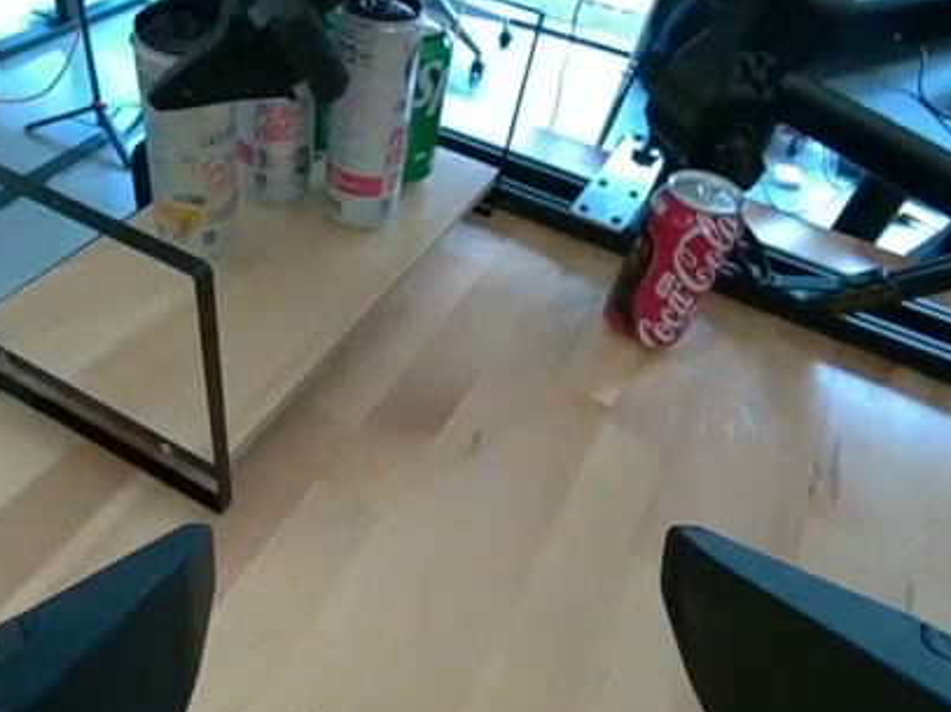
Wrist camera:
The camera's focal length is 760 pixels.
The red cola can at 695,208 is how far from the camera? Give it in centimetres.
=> about 50.5 cm
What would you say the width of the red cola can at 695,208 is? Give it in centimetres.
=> about 6.0 cm
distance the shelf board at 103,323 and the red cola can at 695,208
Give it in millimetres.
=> about 397 mm
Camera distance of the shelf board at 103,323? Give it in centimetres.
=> about 48.3 cm
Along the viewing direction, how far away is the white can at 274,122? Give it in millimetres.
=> about 541 mm
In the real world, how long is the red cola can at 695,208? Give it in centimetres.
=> about 12.7 cm
